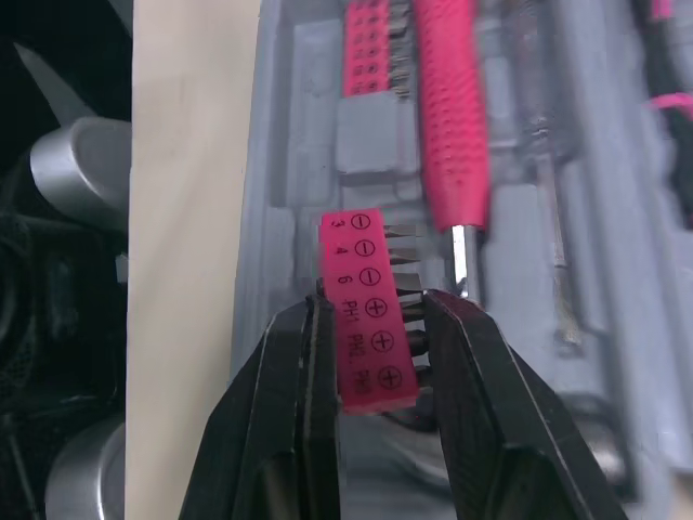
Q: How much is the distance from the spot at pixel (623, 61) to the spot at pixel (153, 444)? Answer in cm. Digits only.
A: 20.6
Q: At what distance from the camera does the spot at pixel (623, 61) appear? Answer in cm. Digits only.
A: 13.9
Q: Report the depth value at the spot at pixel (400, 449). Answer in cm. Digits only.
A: 12.3
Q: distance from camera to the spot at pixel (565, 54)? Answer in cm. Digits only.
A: 14.6
